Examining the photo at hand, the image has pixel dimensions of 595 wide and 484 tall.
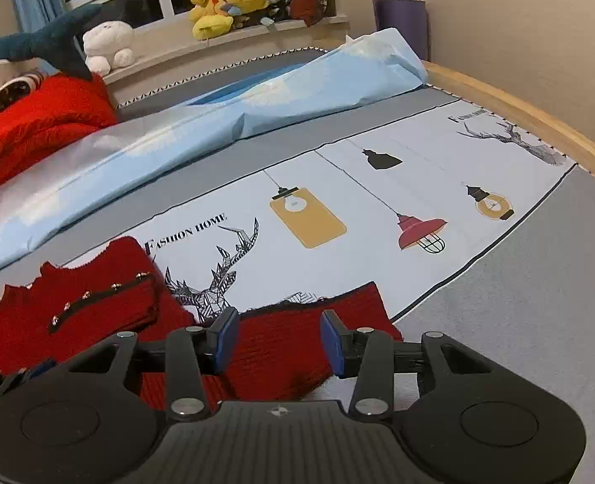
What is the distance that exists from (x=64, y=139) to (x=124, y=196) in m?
0.236

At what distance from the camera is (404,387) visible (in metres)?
0.209

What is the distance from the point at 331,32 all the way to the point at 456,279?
49.02 inches

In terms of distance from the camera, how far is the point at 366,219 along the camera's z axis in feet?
1.268

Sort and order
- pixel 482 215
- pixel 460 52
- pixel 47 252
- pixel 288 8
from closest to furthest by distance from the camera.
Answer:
pixel 482 215, pixel 47 252, pixel 460 52, pixel 288 8

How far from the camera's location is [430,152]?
47.9cm

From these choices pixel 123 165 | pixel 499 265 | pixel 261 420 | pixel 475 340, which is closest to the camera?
pixel 261 420

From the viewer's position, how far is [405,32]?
0.946m

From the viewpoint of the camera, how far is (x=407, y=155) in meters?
0.480

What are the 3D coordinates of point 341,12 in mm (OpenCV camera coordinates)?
(207, -988, 1081)

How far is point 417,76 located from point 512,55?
461 mm

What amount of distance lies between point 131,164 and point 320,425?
0.634 metres

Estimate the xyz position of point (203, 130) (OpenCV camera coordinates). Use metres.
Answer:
(-0.186, -0.222, 0.576)

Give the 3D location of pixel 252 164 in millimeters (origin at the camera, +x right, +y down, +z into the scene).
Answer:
(-75, -132, 515)

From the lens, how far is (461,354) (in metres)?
0.077

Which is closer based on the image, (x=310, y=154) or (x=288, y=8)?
(x=310, y=154)

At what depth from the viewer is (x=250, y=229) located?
1.314 feet

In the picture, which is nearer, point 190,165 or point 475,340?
point 475,340

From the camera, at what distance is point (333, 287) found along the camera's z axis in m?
0.321

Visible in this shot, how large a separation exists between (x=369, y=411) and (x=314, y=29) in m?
1.390

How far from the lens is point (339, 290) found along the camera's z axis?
0.317m

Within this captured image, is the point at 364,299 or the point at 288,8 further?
the point at 288,8
